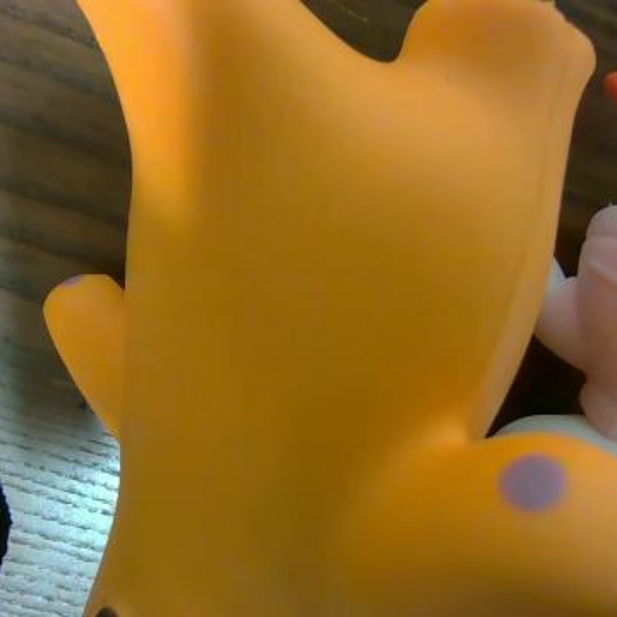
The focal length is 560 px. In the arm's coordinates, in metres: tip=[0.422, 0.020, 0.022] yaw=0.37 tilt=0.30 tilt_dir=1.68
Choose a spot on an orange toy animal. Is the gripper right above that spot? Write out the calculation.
Orange toy animal: at (293, 362)
Going straight down, the gripper lands at: (245, 429)
Gap right in the image ≈ 0.004 m
Gap up in the image ≈ 0.030 m
Image right, in the arm's axes = (cos(yaw), sin(yaw)) = (cos(0.37), sin(0.37)) = (0.932, 0.362)
Image up, in the arm's axes = (-sin(yaw), cos(yaw)) = (-0.362, 0.932)
Move = gap right × image right + gap up × image up = 0.004 × (0.932, 0.362) + 0.030 × (-0.362, 0.932) = (-0.007, 0.029) m
Goal = tip + move = (0.422, 0.020) + (-0.007, 0.029) = (0.415, 0.049) m
Distance to move = √((-0.007)² + 0.029²) = 0.030 m
Lined up (within 0.02 m)? 0.030 ≥ 0.02, so no
